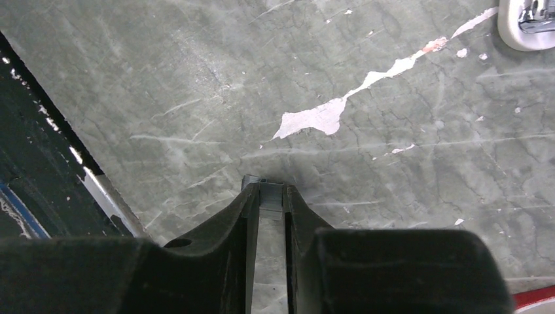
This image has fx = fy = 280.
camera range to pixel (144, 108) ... 6.0 in.
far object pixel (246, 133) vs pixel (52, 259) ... Pixel (246, 133).
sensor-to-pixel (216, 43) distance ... 5.4 in.
